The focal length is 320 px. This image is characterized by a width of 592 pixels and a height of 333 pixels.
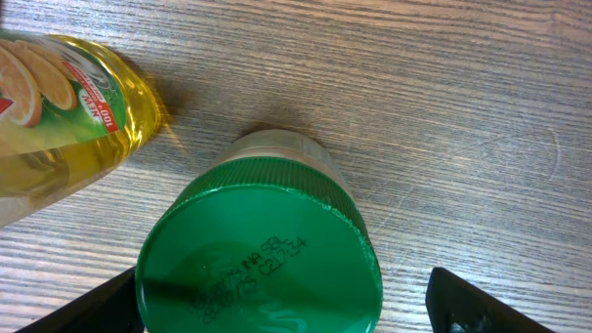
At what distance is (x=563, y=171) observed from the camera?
160mm

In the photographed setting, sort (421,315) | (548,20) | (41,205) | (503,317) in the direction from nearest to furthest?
(503,317), (41,205), (548,20), (421,315)

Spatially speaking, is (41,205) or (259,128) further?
(259,128)

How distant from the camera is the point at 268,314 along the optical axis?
0.081 meters

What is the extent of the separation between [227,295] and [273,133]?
0.080 metres

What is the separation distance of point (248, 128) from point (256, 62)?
1.22 inches

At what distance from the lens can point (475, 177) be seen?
0.527 ft

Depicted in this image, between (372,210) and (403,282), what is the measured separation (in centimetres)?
4.8

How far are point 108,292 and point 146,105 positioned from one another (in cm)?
9.2

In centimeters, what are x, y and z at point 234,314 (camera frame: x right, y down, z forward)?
(-1.6, 3.8, 8.1)

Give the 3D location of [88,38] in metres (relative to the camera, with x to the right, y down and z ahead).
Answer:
(-0.097, -0.060, 0.144)

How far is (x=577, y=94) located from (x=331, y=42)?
11.8 centimetres

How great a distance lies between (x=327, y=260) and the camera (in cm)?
7.8

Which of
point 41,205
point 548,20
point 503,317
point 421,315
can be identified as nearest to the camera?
point 503,317

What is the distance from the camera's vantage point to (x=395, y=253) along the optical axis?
0.173 metres

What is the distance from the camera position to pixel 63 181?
91 millimetres

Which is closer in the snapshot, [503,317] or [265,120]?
[503,317]

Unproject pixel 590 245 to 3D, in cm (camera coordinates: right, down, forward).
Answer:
(15.6, 4.2, 17.1)

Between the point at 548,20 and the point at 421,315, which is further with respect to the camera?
the point at 421,315

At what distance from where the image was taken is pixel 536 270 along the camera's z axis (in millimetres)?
175

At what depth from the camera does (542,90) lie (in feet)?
0.490

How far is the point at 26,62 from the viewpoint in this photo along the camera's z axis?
0.090m

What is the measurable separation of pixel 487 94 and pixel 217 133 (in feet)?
0.427
